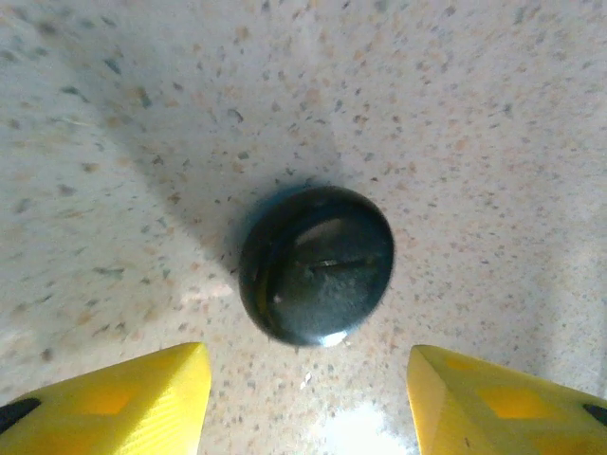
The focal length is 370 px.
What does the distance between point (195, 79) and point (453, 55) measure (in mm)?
86

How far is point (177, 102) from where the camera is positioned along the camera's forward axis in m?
0.088

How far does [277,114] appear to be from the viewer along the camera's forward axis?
3.95 inches

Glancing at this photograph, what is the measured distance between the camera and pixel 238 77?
92 mm

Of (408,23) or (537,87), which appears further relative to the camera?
(537,87)

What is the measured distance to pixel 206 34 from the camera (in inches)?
3.38

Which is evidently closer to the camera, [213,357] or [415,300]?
[213,357]

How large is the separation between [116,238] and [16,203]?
0.84 inches

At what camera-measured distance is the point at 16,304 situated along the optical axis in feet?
0.281

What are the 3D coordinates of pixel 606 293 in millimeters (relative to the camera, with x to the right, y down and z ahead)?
(209, 46, 252)

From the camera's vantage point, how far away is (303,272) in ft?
0.321

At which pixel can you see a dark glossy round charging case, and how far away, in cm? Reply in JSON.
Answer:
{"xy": [315, 264], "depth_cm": 9.9}

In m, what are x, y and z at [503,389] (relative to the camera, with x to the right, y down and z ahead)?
(0.037, 0.030, 0.068)

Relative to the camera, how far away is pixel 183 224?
0.322 ft

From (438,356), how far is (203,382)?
0.055 meters

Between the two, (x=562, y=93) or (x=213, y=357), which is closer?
(x=213, y=357)

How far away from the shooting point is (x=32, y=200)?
0.080m

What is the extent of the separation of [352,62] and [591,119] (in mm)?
140
